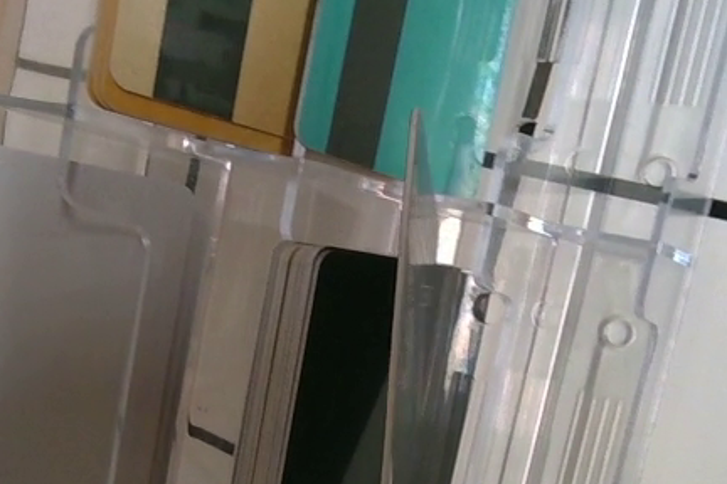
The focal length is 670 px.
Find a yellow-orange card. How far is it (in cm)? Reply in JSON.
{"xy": [201, 15], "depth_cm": 9.9}
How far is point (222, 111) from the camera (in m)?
0.104
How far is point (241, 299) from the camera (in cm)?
20.0
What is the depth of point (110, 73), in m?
0.094
